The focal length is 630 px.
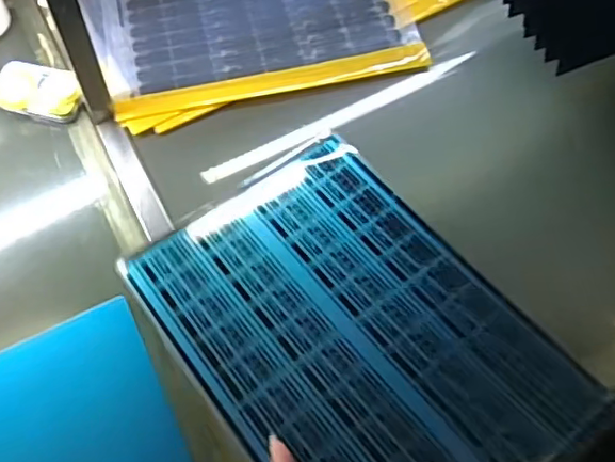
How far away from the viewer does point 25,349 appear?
2.033 feet

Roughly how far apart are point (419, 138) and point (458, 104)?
0.254ft

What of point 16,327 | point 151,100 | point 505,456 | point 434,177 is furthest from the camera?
point 434,177

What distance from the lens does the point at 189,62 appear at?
74.7 centimetres

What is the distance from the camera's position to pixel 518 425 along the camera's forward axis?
1.955 feet

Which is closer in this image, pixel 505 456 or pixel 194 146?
pixel 505 456

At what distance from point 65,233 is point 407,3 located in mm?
502

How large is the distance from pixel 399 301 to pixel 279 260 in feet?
0.389

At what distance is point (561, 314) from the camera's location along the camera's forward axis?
2.942 ft

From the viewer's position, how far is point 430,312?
25.52 inches

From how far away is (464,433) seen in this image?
0.588 metres

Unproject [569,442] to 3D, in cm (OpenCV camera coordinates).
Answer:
(20.2, 16.4, 58.8)

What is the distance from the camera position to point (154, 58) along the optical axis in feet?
2.443

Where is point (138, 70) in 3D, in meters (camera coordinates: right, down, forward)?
(-0.207, -0.196, 0.735)

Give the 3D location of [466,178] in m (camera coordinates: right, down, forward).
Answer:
(0.207, -0.075, 0.905)

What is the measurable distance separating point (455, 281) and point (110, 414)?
361 mm

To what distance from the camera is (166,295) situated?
0.613 meters

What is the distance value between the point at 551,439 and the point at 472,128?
411mm

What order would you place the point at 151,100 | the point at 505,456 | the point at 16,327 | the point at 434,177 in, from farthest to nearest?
the point at 434,177 > the point at 151,100 > the point at 16,327 > the point at 505,456

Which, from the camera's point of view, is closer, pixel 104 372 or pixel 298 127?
pixel 104 372

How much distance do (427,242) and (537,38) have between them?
277mm

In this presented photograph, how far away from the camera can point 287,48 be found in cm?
76.0

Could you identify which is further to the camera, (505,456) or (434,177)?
(434,177)
